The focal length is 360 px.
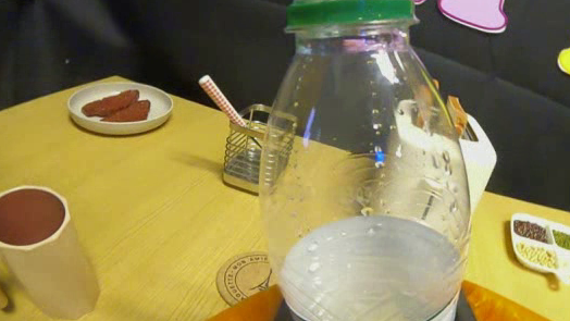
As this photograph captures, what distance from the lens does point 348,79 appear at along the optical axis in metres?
0.081

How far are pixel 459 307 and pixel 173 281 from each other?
10.86 inches

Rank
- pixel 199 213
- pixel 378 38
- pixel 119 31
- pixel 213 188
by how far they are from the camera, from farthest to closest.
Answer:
1. pixel 119 31
2. pixel 213 188
3. pixel 199 213
4. pixel 378 38

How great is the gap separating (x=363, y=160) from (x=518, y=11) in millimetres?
673

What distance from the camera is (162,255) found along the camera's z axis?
1.129 feet

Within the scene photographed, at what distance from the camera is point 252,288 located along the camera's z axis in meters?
0.320

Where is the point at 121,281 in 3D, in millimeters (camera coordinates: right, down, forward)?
(-165, 130, 300)

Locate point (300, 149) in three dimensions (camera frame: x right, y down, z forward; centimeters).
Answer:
(0.4, -0.3, 8.8)

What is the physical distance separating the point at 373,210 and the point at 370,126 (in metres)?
0.023

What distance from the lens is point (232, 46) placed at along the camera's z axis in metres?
0.711

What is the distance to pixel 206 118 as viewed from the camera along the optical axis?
26.64 inches

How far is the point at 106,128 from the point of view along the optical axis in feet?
1.794

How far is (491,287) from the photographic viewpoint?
1.143ft

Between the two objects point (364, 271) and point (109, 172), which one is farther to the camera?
point (109, 172)

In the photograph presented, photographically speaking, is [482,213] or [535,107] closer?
[482,213]

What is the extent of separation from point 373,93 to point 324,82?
0.040 ft

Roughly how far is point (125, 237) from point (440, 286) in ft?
1.151

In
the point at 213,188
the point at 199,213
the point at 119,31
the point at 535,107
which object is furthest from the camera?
the point at 119,31

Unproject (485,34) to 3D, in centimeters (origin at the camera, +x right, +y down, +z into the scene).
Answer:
(36.3, -27.4, 54.9)

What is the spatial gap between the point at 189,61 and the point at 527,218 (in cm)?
75.5

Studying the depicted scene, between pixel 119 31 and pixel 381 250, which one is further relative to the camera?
pixel 119 31

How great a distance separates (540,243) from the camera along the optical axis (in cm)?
39.8

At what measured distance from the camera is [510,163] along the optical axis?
64.3cm
